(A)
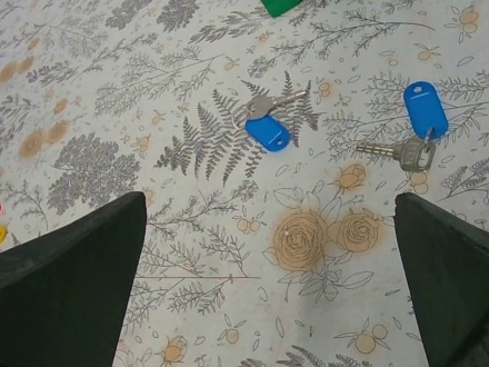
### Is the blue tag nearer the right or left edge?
right

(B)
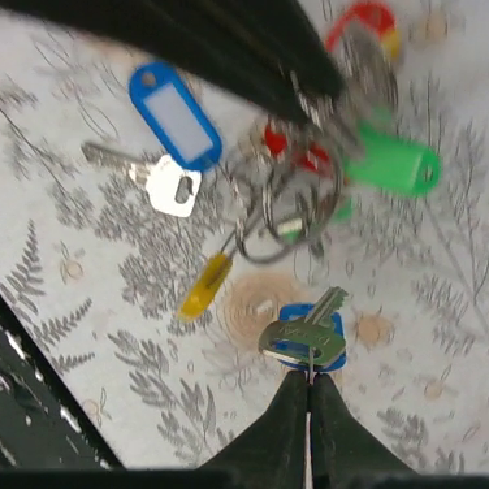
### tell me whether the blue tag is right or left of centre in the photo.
left

